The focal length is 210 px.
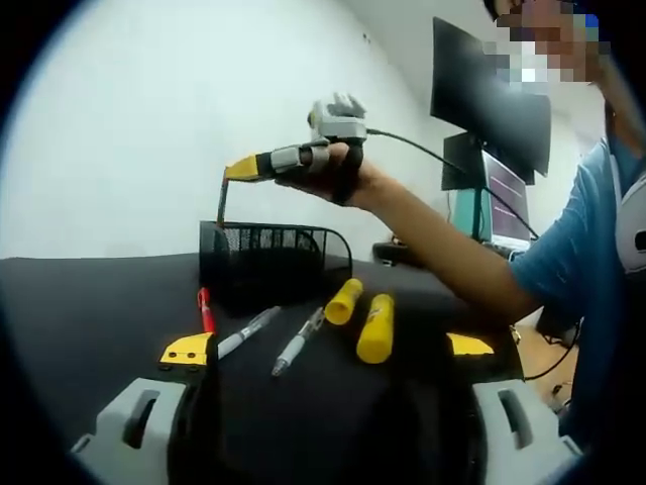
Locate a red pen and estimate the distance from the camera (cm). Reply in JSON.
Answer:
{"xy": [205, 308], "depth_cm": 20.0}

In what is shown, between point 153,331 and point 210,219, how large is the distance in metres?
0.47

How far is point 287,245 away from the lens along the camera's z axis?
13.43 inches

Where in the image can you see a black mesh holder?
(275, 259)

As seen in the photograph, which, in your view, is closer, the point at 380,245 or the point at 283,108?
the point at 283,108

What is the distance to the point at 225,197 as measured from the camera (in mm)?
250

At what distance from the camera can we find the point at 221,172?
55.0 cm

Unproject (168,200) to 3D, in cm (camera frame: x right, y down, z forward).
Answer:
(-41.7, -11.0, 43.7)

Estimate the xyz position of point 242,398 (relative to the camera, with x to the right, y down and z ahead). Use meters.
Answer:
(-0.054, 0.099, 0.102)

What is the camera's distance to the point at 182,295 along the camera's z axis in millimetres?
239

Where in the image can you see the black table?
(91, 304)

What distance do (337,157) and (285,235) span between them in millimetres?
154

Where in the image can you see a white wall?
[130,121]

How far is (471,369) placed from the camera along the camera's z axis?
2.58 inches

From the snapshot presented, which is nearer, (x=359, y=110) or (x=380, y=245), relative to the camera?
(x=359, y=110)

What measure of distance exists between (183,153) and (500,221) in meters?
0.87

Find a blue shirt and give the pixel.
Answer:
(579,263)

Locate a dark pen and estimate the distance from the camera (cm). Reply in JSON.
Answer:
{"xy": [221, 201], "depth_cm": 24.7}

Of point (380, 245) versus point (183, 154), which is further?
point (380, 245)

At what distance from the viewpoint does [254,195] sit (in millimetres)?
654

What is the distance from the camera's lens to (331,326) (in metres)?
0.22

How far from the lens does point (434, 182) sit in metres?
2.14

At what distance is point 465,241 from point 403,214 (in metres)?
0.09
